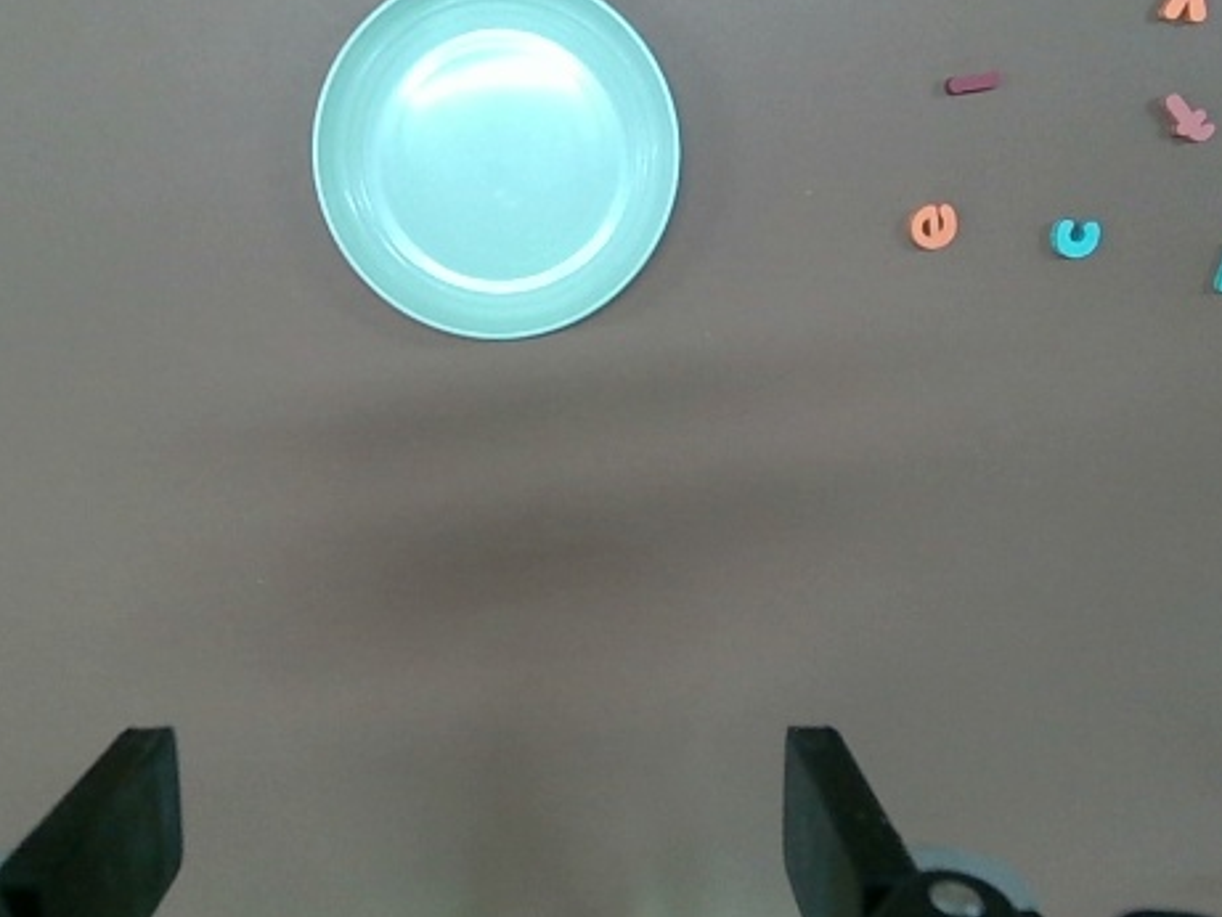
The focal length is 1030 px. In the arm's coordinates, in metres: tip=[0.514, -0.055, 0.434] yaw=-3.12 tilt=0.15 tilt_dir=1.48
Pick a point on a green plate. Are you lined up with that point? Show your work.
Green plate: at (497, 149)
Going straight down, the gripper lands at: (542, 294)
Gap right in the image ≈ -0.024 m
Gap up in the image ≈ 0.080 m
Image right, in the arm's axes = (cos(yaw), sin(yaw)) = (cos(-3.12), sin(-3.12)) = (-1.000, -0.022)
Image up, in the arm's axes = (-sin(yaw), cos(yaw)) = (0.022, -1.000)
Move = gap right * image right + gap up * image up = -0.024 * (-1.000, -0.022) + 0.080 * (0.022, -1.000) = (0.026, -0.079) m
Goal = tip + move = (0.514, -0.055) + (0.026, -0.079) = (0.540, -0.134) m
Length of the move = sqrt(0.026^2 + (-0.079)^2) = 0.083 m
Lined up (within 0.02 m)? 0.083 >= 0.02, so no
